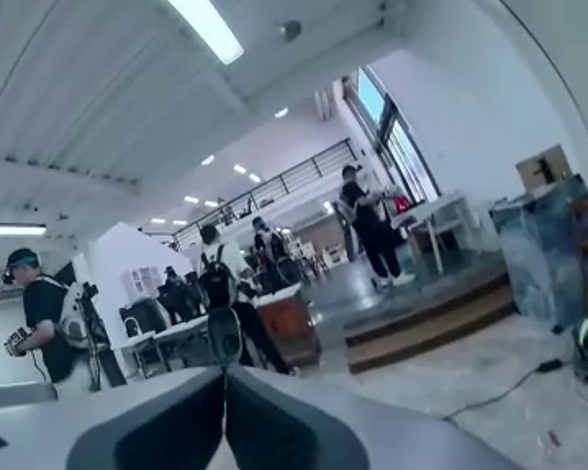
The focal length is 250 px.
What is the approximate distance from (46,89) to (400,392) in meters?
3.259

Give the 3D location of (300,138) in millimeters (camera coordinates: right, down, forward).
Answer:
(181, -1927, 4924)

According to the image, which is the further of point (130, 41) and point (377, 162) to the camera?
point (377, 162)

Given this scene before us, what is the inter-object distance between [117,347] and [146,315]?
74.0 cm

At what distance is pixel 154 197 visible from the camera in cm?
306.6

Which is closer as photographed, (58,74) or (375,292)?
(58,74)

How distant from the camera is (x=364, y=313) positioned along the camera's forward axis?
8.449ft

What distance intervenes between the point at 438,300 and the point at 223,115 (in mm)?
2912

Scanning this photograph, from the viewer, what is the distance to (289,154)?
196.23 inches

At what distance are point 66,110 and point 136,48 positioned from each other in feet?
2.617

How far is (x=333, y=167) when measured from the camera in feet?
16.919

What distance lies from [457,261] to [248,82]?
301.9 centimetres

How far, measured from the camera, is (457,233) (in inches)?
126.84

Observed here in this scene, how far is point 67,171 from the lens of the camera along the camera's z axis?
1.951m

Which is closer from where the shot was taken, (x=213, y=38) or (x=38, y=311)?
(x=38, y=311)

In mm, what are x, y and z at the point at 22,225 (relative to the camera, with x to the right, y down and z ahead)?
(-3102, -169, 1799)

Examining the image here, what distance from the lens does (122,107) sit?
1.742 m

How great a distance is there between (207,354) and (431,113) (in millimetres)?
4038

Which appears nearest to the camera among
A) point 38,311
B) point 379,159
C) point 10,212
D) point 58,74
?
point 38,311

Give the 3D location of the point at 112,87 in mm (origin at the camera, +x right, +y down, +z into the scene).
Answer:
(-1386, -1249, 1500)

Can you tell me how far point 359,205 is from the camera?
9.674 feet

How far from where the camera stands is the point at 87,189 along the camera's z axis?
7.410 ft

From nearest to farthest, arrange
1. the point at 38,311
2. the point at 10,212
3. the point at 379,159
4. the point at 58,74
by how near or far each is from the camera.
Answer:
the point at 38,311 → the point at 58,74 → the point at 10,212 → the point at 379,159
